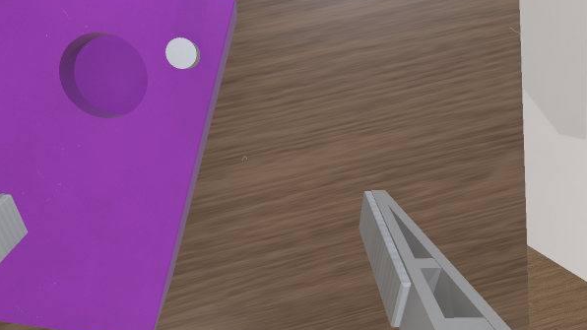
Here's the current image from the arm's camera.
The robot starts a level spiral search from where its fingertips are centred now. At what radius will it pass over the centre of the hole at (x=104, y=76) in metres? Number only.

0.053

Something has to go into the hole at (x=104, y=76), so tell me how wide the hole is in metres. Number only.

0.033

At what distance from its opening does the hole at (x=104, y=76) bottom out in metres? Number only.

0.012

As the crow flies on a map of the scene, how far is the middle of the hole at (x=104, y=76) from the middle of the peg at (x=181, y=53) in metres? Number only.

0.033

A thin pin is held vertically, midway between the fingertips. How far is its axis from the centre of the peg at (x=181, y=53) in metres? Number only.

0.044

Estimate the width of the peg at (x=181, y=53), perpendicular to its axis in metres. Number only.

0.011

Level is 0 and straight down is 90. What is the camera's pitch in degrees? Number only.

72

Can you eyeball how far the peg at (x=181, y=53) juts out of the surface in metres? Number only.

0.011

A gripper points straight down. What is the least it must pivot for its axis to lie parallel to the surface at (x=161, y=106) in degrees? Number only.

90

